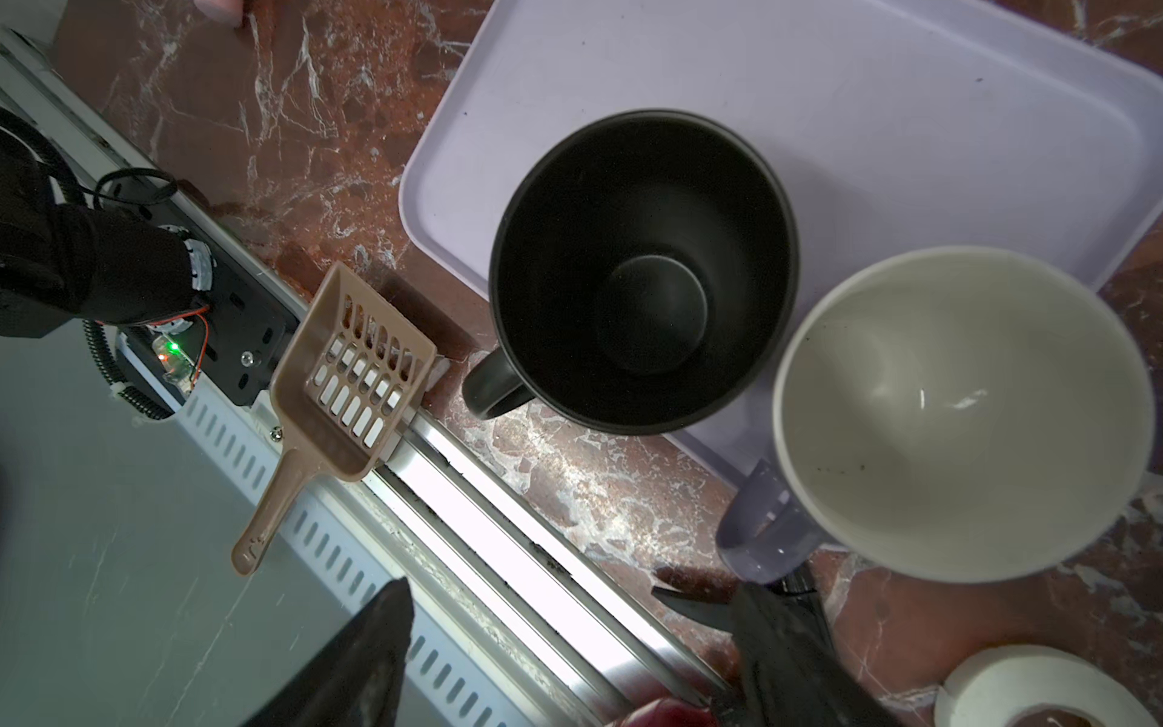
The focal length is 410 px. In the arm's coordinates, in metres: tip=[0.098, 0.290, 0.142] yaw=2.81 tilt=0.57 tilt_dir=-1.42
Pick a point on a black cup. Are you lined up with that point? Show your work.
Black cup: at (644, 274)
Where the gripper would land: (630, 472)
Gap right in the picture ≈ 0.010 m
Gap up in the picture ≈ 0.097 m
Picture right, in the arm's axes = (cos(yaw), sin(yaw)) = (cos(2.81), sin(2.81)) = (-0.946, 0.326)
Picture up, in the arm's axes = (-sin(yaw), cos(yaw)) = (-0.326, -0.946)
Move = gap right × picture right + gap up × picture up = 0.010 × (-0.946, 0.326) + 0.097 × (-0.326, -0.946) = (-0.041, -0.089) m
Goal = tip + move = (0.098, 0.290) + (-0.041, -0.089) = (0.057, 0.201) m
Distance to move = √((-0.041)² + (-0.089)²) = 0.098 m
Lined up (within 0.02 m)? 0.098 ≥ 0.02, so no
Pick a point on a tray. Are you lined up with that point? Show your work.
Tray: at (934, 122)
Where the gripper would land: (630, 472)
Gap right in the picture ≈ 0.141 m
Gap up in the picture ≈ 0.156 m
Picture right, in the arm's axes = (cos(yaw), sin(yaw)) = (cos(2.81), sin(2.81)) = (-0.946, 0.326)
Picture up, in the arm's axes = (-sin(yaw), cos(yaw)) = (-0.326, -0.946)
Move = gap right × picture right + gap up × picture up = 0.141 × (-0.946, 0.326) + 0.156 × (-0.326, -0.946) = (-0.184, -0.102) m
Goal = tip + move = (0.098, 0.290) + (-0.184, -0.102) = (-0.086, 0.188) m
Distance to move = √((-0.184)² + (-0.102)²) = 0.210 m
Lined up (within 0.02 m)? 0.210 ≥ 0.02, so no
